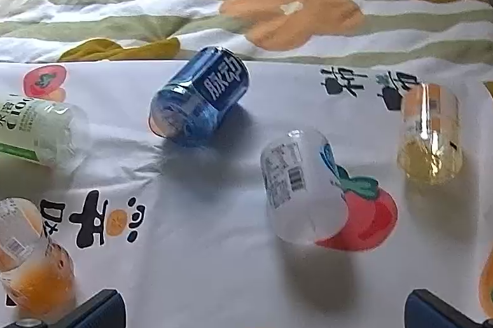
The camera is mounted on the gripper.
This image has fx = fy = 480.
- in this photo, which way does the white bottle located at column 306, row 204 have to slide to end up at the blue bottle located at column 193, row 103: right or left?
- Left.
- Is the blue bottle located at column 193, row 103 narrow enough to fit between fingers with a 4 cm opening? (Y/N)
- N.
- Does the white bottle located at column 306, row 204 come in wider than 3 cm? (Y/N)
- Y.
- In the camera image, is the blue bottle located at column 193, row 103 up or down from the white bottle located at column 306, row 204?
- Up.
